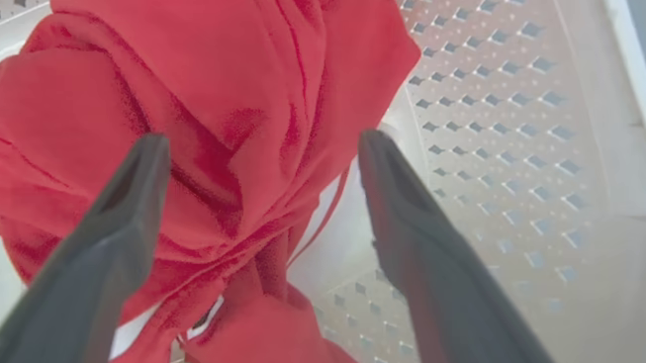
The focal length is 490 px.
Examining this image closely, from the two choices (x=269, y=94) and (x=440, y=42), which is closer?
(x=269, y=94)

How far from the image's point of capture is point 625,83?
16.0 cm

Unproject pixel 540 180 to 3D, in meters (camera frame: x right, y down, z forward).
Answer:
(0.088, -0.001, 0.211)

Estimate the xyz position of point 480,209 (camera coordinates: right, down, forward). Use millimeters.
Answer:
(75, 13, 248)

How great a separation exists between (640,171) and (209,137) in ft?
0.46

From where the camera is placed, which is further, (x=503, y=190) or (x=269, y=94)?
(x=503, y=190)

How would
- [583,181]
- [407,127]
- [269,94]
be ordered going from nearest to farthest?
[269,94] → [583,181] → [407,127]

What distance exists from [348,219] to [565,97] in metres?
0.12

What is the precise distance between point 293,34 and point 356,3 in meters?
0.03

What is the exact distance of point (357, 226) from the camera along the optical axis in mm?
265

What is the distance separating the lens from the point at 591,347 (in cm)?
17.9

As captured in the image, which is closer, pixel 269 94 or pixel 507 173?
pixel 269 94

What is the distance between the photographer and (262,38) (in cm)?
14.3

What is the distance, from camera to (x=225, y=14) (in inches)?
5.54

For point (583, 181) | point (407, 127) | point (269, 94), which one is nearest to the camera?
point (269, 94)

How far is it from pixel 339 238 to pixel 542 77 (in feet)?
0.42

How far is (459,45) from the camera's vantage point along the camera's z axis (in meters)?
0.22

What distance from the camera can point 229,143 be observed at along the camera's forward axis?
14.5cm

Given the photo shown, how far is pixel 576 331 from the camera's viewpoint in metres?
0.19

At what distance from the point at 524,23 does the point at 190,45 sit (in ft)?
0.41

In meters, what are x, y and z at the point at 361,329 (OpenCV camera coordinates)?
(0.017, 0.068, 0.239)

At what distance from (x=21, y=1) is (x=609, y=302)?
0.26 m

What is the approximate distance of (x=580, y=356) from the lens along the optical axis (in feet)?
0.59
